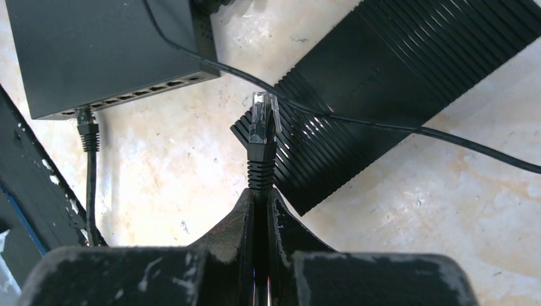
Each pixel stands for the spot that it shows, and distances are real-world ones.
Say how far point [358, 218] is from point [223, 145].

0.101 m

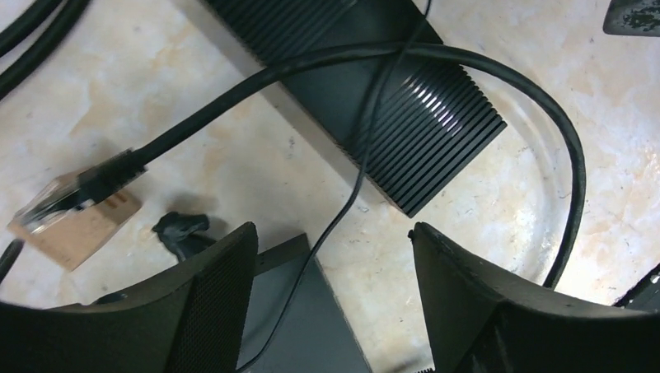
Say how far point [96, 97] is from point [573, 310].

0.192 m

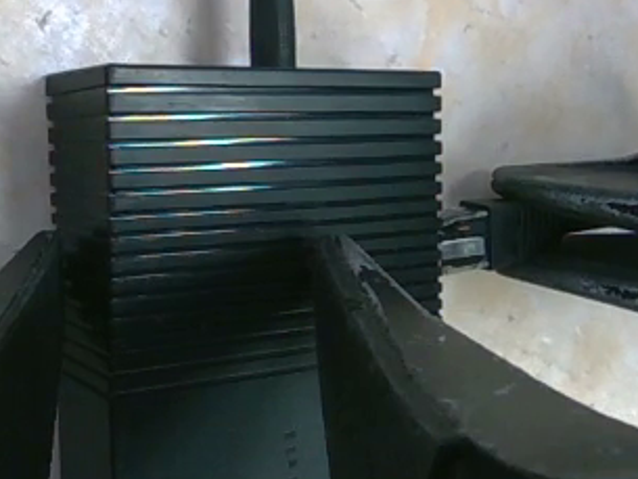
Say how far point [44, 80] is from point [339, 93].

0.051 m

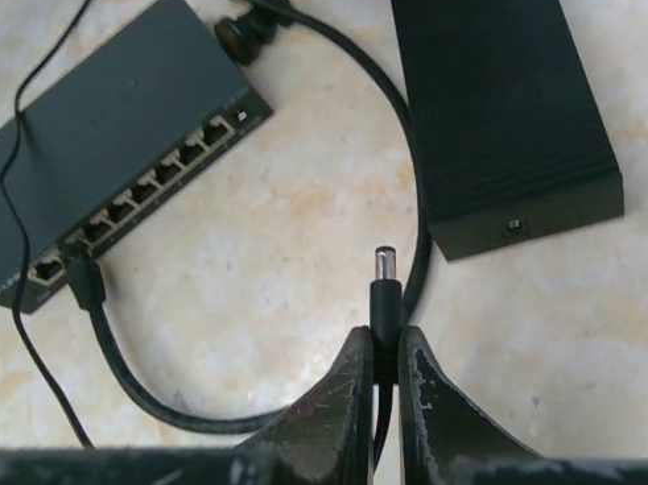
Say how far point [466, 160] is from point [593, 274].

0.060 m

